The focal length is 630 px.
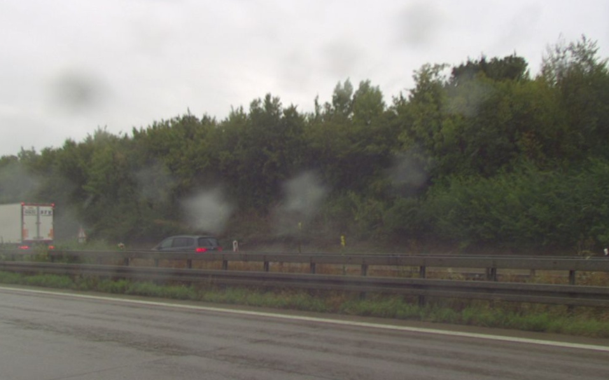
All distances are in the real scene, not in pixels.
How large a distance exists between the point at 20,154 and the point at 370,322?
7565 centimetres

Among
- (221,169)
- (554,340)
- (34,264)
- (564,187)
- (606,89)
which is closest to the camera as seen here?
(554,340)

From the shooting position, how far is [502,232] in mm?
35720

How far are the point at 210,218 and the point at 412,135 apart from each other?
63.4ft

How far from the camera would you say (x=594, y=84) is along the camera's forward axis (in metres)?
36.8

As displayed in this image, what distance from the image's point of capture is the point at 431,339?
11465mm

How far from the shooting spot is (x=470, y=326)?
1063 cm

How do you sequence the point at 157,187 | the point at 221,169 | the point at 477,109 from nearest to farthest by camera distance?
the point at 477,109 → the point at 221,169 → the point at 157,187

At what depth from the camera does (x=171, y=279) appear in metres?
15.9

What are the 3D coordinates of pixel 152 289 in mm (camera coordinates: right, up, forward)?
(-3876, -2450, 15791)

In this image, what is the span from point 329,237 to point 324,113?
44.7 ft

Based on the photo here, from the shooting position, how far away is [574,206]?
33546mm

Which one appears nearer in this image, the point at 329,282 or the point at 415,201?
the point at 329,282

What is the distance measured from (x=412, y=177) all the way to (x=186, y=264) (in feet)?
90.3

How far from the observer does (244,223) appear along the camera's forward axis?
172 feet

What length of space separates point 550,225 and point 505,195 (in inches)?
110

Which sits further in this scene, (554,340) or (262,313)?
(262,313)

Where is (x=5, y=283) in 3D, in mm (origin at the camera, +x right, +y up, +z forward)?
(-9885, -3011, 20287)

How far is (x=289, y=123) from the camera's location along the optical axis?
50320 mm

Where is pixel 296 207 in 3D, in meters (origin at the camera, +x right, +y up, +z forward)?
(-0.65, -1.33, 48.63)

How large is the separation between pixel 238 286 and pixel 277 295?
2354 mm

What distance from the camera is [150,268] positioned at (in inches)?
707

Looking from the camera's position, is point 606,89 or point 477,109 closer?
point 606,89
